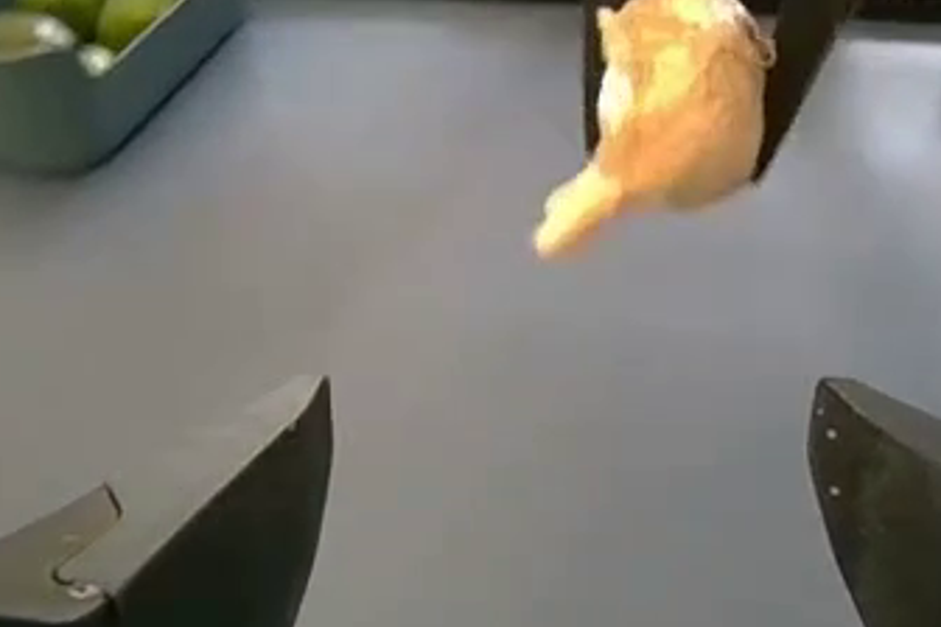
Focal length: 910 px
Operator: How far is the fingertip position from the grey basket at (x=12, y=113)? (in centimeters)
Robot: Roughly 40.0 centimeters
